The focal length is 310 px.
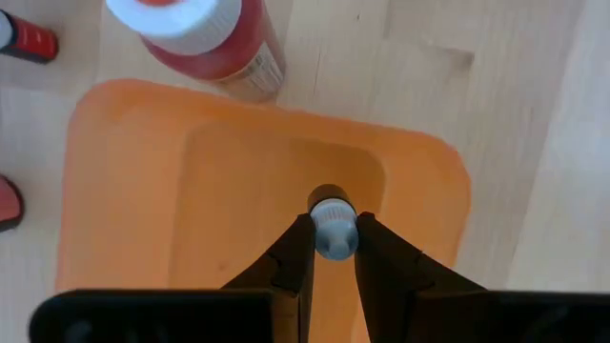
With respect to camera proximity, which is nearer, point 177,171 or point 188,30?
point 188,30

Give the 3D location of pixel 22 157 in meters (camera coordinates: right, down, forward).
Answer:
(-0.153, -0.009, 0.164)

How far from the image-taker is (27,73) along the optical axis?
15.9 centimetres

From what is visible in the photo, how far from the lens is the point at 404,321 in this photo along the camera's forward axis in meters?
0.061

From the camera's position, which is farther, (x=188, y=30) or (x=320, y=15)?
(x=320, y=15)

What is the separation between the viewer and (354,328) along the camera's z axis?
172 mm

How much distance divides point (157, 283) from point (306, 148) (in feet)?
0.367

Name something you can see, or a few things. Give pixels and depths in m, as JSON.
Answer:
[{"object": "small food coloring bottle", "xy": [333, 227], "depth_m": 0.095}, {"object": "red bottle", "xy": [205, 33], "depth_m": 0.070}, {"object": "orange tray", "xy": [192, 191], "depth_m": 0.164}]

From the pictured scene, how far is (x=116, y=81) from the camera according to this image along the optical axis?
0.159 meters

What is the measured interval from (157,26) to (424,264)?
0.078 metres

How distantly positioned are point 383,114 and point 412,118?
1.5 cm

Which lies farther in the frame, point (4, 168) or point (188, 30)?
point (4, 168)

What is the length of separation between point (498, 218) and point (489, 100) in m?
0.062

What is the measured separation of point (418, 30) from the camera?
152mm

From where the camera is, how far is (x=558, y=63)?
0.503ft

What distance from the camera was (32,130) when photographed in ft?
0.533

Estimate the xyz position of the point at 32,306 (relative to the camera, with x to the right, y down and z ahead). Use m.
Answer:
(-0.156, 0.075, 0.174)

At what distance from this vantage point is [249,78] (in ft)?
0.334
